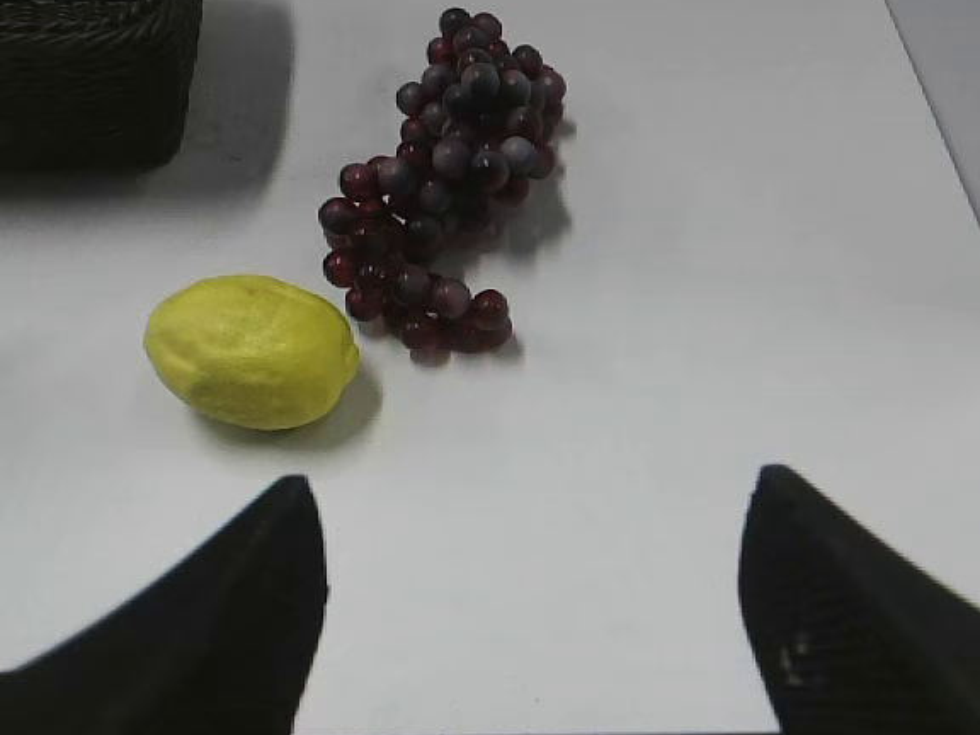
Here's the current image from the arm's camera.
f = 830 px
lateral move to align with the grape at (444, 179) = Left: 4 centimetres
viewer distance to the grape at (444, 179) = 40 centimetres
